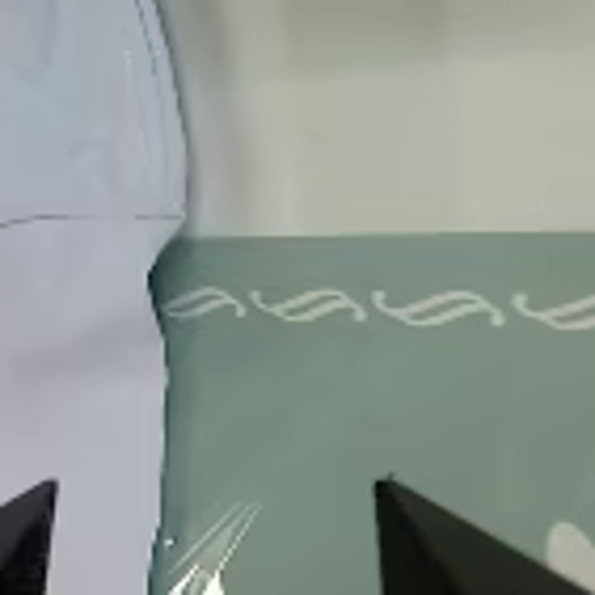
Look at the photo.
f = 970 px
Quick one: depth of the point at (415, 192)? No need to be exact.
24 cm

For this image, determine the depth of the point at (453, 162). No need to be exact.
23 cm

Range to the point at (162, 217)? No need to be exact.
27 cm

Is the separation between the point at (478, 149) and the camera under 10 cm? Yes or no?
no

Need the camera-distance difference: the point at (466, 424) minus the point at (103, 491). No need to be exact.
-6 cm

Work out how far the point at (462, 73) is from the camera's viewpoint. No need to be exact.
23 cm

